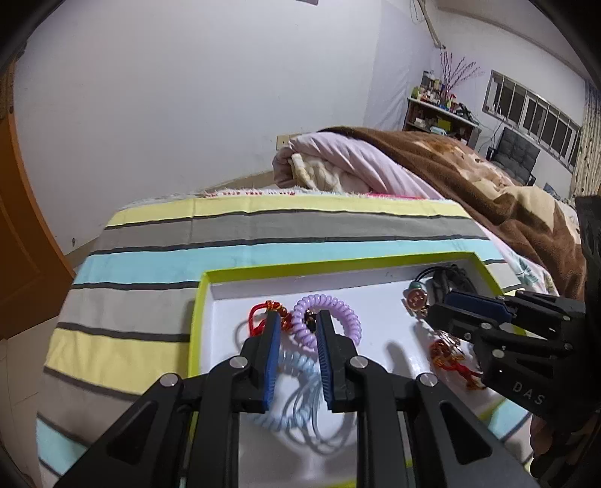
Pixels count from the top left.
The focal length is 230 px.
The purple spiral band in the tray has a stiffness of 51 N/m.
<question>How far apart are the point at x=401, y=278 and the pale blue coil at pixel x=296, y=375 in real space, point to point?</question>
<answer>13.4 cm</answer>
<question>How far from the camera would you say the pale blue coil at pixel x=296, y=375 is?</question>
<answer>13.9 cm</answer>
<question>What's the as-the-crow-flies distance from the point at x=329, y=142 to the point at x=291, y=82?</question>
<answer>83.9 cm</answer>
<question>camera distance: the point at x=401, y=278 less than the point at x=262, y=103?</question>
<answer>yes</answer>
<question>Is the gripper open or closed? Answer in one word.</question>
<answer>Open</answer>
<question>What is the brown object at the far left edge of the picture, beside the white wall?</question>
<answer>It is a brown door.</answer>
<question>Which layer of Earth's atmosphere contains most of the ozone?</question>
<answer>The stratosphere</answer>
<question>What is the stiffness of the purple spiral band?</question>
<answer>Its stiffness is 51 N/m.</answer>
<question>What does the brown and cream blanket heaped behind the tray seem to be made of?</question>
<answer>It seems to be made of soft, fuzzy fabric.</answer>
